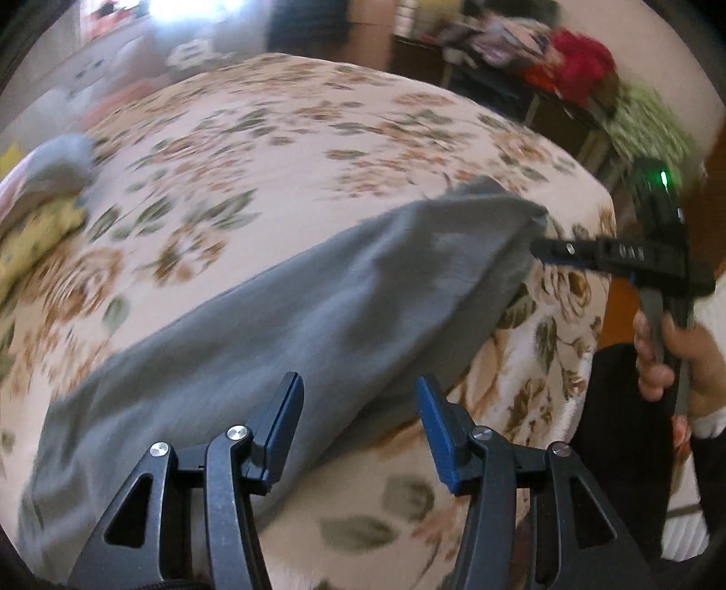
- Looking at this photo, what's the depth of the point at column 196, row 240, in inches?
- 11.0 inches
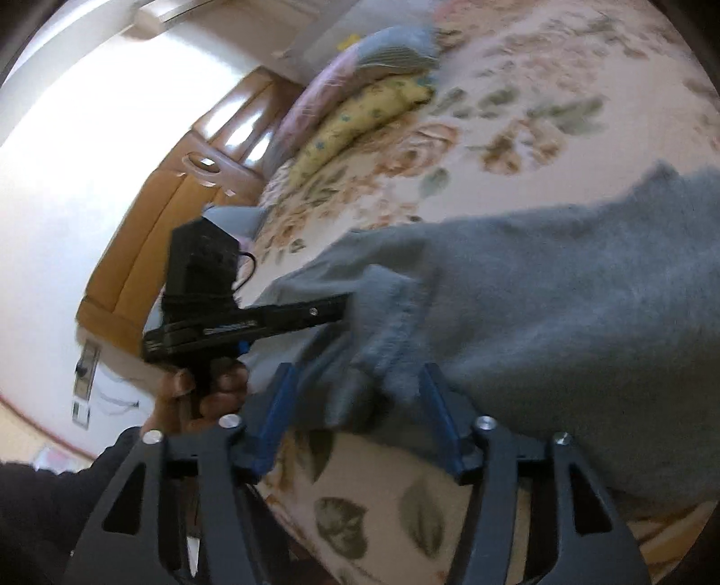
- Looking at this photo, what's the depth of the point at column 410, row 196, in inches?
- 12.3 inches
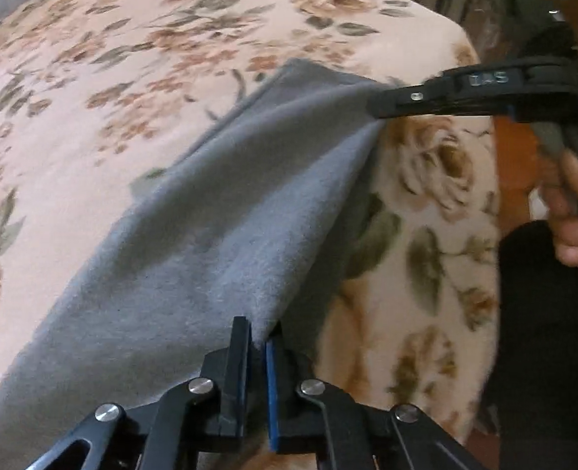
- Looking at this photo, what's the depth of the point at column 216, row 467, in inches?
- 5.1 inches
